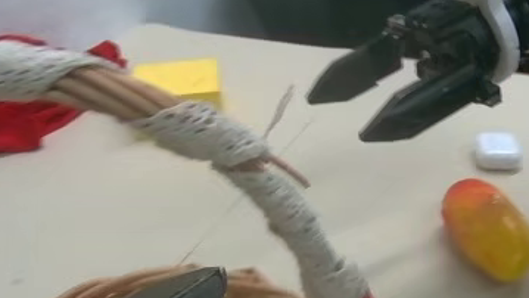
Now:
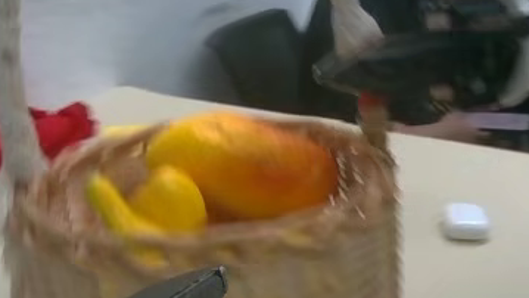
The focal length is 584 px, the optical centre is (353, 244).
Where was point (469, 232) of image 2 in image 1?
[500, 161]
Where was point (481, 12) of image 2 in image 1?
moved
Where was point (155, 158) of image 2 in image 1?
moved
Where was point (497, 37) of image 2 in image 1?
moved
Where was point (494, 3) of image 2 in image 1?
moved
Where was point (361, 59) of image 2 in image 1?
moved
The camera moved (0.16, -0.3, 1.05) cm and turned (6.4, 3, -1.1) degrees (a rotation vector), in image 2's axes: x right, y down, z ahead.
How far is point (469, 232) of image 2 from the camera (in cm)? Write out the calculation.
Same point in image 1: (500, 161)
Lens distortion: small
Without the rotation = (500, 161) rotated by (-6.4, -3, 1.1) degrees = (468, 230)
Parallax in y = 230 - 232 = -2 px, too small to triangulate
Depth: about 55.3 cm
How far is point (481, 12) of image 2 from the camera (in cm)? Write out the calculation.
Same point in image 1: it moved, so can't triangulate
Depth: about 30.4 cm
